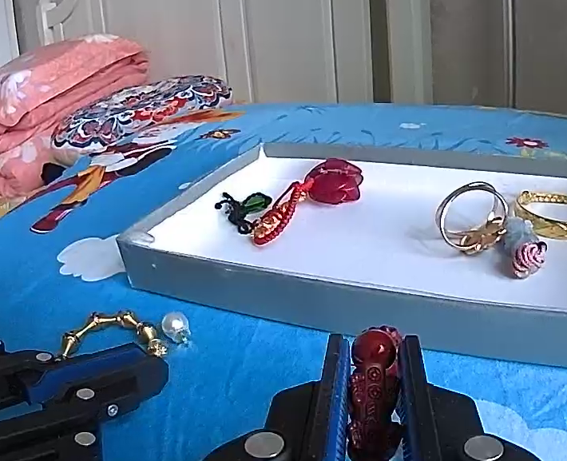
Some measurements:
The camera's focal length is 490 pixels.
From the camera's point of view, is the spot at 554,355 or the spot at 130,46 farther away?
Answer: The spot at 130,46.
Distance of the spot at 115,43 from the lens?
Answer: 1257 mm.
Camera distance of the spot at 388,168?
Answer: 357 mm.
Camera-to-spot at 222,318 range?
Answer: 255 mm.
